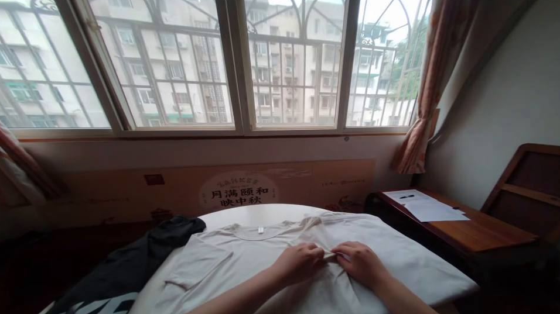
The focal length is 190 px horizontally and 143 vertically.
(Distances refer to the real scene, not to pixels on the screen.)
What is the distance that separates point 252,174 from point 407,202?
1150 mm

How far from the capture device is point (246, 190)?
1517 millimetres

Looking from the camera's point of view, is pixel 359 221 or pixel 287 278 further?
pixel 359 221

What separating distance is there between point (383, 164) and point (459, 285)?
1461 millimetres

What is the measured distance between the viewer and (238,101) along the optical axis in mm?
1299

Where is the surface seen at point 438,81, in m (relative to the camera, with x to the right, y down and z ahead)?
(1.142, -0.722, 1.305)

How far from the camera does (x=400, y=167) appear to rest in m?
1.51

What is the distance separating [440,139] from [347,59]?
1063 millimetres

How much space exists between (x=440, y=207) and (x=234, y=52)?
178.6 centimetres

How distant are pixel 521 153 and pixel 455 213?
581 mm

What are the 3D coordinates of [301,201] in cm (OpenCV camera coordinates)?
(19.1, 52.5, 161.2)

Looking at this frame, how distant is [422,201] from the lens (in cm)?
119.5

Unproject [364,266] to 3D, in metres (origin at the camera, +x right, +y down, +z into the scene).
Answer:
(0.174, 0.304, 0.346)

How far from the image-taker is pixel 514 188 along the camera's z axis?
0.98 m

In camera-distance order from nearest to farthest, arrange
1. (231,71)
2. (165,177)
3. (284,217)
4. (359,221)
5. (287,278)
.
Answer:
(287,278) < (359,221) < (284,217) < (231,71) < (165,177)

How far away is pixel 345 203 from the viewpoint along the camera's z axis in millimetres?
1687

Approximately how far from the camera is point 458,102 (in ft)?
4.18

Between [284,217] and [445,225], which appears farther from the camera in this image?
[445,225]

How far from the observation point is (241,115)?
1.33 metres

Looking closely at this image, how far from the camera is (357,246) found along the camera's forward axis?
40.6 cm

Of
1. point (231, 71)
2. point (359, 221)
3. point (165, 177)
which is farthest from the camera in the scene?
point (165, 177)

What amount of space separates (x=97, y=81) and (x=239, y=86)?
0.73 metres

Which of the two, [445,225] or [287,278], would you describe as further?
[445,225]
